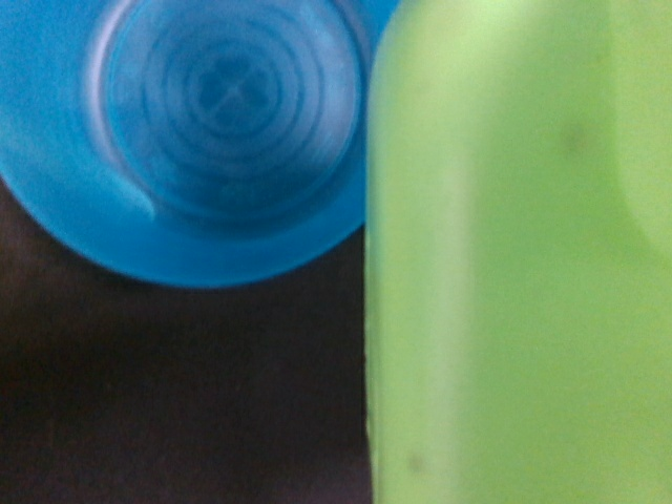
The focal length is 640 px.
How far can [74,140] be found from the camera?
0.194 metres

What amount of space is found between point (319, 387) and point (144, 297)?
0.064m

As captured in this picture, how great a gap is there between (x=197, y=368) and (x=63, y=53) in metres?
0.106

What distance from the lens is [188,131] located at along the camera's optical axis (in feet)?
0.672

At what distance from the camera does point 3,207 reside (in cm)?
20.8

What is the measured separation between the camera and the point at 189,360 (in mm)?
207

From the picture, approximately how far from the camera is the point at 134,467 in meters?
0.207

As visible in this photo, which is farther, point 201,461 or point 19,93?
point 201,461

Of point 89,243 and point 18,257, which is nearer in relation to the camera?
point 89,243

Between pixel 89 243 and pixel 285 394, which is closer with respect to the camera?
pixel 89 243

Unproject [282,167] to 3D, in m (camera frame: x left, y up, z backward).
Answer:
(0.017, 0.028, -0.205)

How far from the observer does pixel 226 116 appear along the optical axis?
20.5cm

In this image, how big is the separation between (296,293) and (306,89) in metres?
0.066

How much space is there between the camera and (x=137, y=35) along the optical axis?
0.204m

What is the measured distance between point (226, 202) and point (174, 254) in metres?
0.034

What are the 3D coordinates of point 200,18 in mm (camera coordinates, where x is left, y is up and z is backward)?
(44, 75, -205)

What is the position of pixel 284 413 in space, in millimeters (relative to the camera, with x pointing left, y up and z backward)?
(17, -52, -207)

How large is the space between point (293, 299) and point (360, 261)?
25 millimetres

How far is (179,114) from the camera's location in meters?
0.205

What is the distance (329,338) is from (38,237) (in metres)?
0.099

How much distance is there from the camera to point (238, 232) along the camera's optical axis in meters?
0.203
